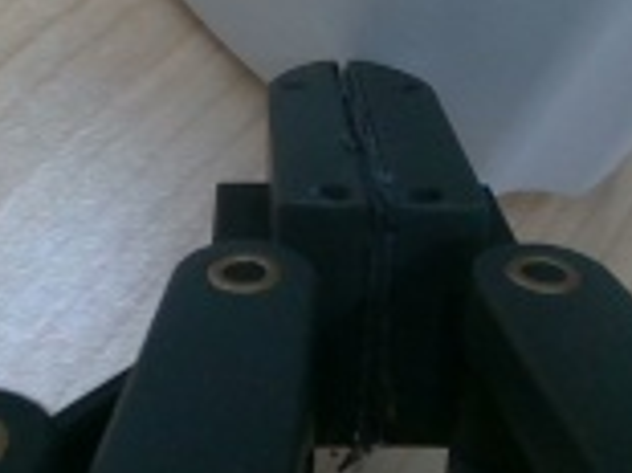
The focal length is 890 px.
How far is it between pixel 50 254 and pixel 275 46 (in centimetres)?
4.0

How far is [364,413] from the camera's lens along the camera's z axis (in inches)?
3.35

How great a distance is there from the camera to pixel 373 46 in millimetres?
97

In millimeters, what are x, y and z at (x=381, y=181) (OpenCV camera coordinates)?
(6, -5, 82)

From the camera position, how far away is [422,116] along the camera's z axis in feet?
0.301

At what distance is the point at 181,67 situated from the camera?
0.407 feet

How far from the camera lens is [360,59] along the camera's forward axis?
0.325 feet

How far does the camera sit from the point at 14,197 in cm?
11.4

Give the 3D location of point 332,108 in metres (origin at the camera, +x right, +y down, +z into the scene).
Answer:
(0.002, -0.014, 0.094)

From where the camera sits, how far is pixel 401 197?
8.0 centimetres

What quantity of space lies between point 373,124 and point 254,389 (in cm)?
3.7

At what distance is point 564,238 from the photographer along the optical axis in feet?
0.408

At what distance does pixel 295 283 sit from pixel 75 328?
4.7 cm

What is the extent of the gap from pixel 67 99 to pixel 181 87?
16 millimetres

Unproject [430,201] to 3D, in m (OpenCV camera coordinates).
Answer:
(0.010, -0.003, 0.080)

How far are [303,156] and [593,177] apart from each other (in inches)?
2.17

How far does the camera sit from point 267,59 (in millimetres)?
123
